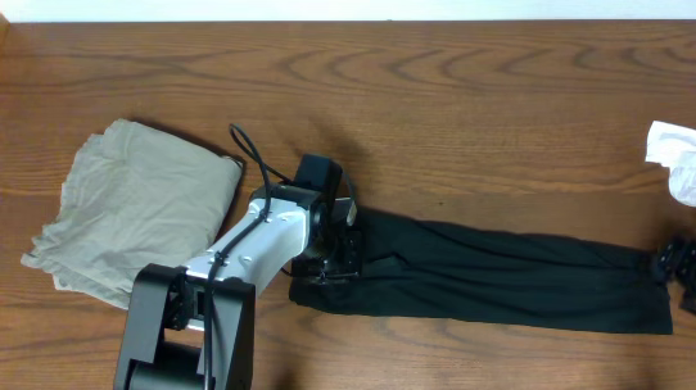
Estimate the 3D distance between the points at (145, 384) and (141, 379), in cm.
0.5
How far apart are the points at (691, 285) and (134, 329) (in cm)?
66.9
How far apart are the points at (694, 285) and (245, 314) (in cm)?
59.2
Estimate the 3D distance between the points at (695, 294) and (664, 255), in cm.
6.3
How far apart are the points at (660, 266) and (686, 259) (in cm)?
3.4
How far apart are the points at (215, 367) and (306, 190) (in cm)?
26.7
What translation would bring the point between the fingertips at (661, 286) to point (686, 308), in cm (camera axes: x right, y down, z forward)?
2.9, 3.1, -1.7
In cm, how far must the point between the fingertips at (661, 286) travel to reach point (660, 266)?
9.2
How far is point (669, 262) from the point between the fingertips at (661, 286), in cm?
9.3
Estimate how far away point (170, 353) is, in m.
0.478
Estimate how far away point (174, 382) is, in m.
0.463
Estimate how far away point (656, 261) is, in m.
0.802
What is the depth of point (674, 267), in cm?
77.6
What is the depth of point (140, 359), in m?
0.464
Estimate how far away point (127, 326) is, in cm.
46.6
